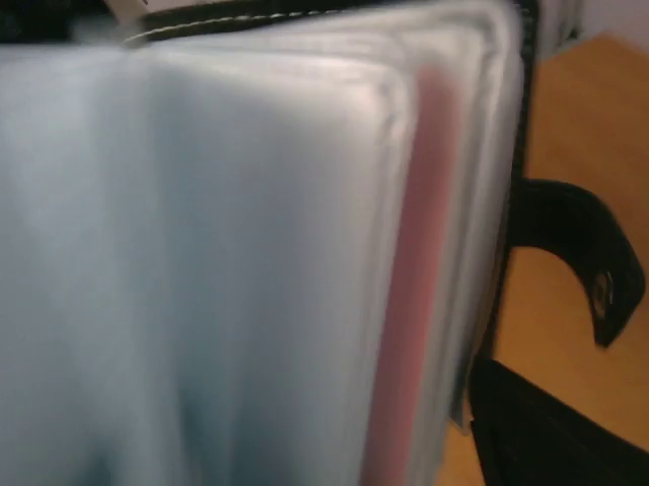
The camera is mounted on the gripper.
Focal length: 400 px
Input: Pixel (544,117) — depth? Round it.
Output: Around 0.63 m.
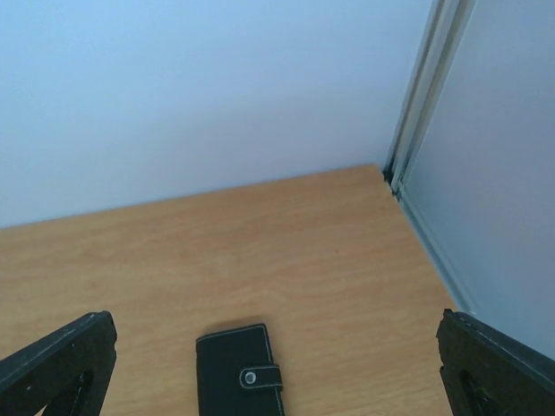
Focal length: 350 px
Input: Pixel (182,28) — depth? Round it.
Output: Around 0.35 m.
